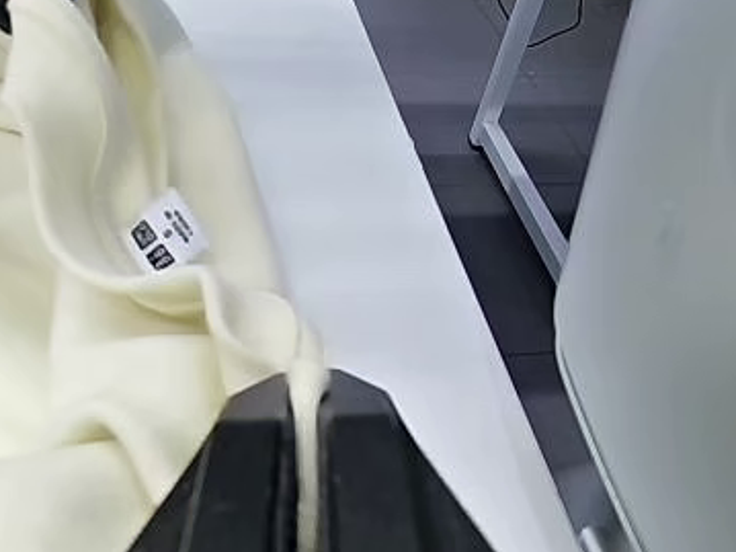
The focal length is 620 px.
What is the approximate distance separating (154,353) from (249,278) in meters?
0.054

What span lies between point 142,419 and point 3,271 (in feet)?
0.217

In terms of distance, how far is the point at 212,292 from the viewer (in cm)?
11.1

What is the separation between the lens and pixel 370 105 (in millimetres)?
260

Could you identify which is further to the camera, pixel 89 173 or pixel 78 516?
pixel 89 173

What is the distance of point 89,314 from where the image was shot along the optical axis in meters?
0.114

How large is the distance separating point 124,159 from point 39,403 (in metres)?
0.064

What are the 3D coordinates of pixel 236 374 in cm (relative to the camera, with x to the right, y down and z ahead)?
(-2.2, 1.6, 10.3)

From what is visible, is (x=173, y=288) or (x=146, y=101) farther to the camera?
(x=146, y=101)

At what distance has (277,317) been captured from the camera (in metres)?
0.117

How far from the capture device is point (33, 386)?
110 millimetres

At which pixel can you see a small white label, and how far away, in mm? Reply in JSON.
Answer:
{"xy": [169, 237], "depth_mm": 135}

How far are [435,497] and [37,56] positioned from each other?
0.127 meters

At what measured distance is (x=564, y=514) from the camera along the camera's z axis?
0.454ft

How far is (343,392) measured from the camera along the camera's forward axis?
8.5cm

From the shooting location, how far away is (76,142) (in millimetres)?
138

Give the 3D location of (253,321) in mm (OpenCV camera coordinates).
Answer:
(-21, 8, 112)

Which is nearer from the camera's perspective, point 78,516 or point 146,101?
point 78,516
